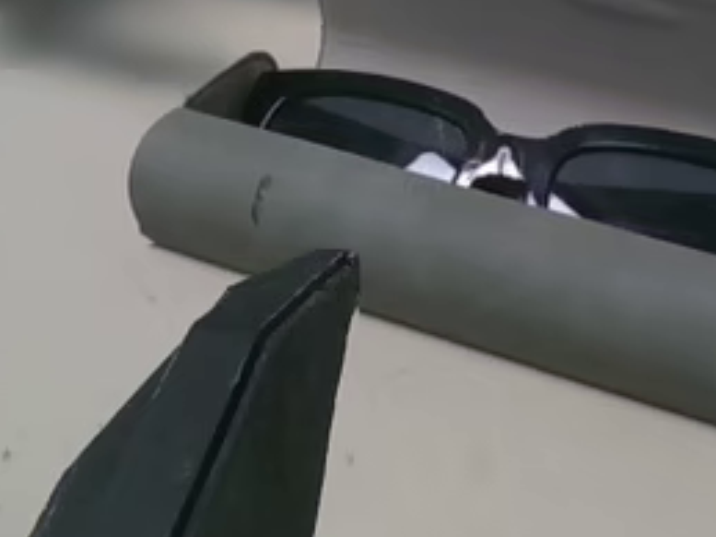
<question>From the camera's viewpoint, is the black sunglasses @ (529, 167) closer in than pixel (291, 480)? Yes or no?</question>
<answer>No.</answer>
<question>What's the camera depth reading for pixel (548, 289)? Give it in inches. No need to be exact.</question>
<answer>8 inches.</answer>
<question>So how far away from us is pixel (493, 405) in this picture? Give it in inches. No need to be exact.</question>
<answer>9 inches.</answer>
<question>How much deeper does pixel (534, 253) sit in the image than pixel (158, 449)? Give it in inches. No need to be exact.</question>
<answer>5 inches.</answer>
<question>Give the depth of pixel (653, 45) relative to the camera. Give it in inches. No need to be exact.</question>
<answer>10 inches.</answer>
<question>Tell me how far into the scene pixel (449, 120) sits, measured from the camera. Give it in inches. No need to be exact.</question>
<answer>10 inches.</answer>
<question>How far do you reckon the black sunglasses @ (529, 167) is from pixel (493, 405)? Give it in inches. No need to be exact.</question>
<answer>2 inches.</answer>
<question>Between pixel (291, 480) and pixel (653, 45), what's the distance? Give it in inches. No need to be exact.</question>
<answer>8 inches.</answer>
